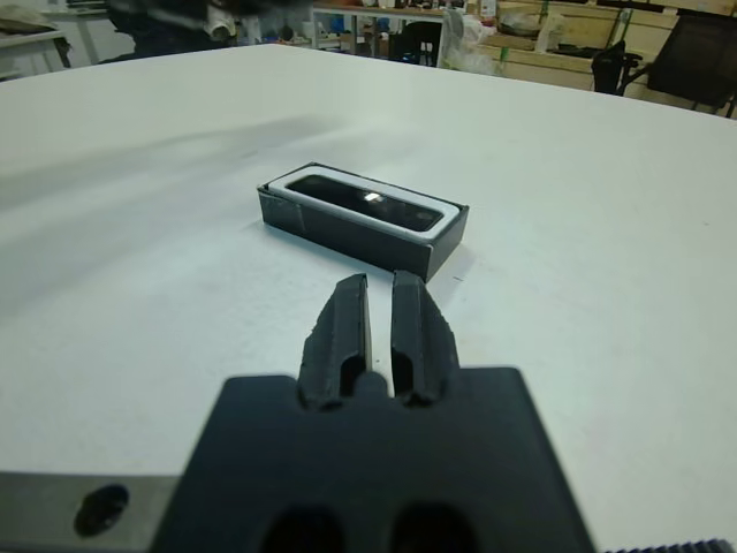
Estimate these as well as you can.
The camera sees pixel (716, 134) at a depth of 0.39 m.
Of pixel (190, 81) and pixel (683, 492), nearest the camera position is pixel (683, 492).
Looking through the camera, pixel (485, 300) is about 0.16 m away.
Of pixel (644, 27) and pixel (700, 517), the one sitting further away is pixel (644, 27).
